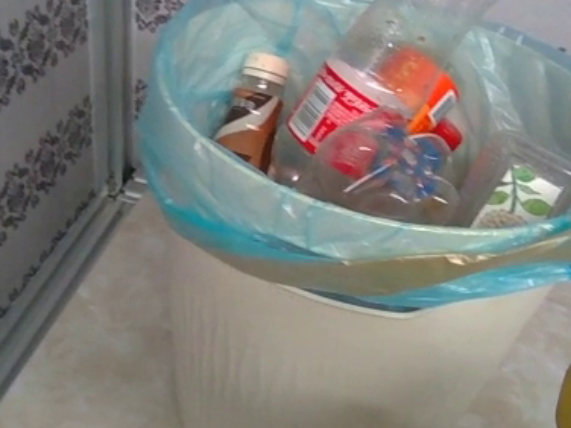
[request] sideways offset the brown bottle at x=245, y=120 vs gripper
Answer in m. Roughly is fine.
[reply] It comes to 0.01 meters to the left.
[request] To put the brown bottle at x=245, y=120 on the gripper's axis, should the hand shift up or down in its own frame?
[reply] It's down in the gripper's frame.
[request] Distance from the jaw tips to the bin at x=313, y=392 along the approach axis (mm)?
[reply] Close to 166 millimeters.
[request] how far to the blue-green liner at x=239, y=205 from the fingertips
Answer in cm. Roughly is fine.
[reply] approx 17 centimeters
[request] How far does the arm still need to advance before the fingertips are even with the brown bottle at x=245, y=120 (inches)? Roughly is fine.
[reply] About 13 inches along the axis.
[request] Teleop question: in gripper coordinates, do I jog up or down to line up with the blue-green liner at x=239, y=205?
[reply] The gripper should go down.
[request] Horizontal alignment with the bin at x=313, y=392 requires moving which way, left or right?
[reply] Right!
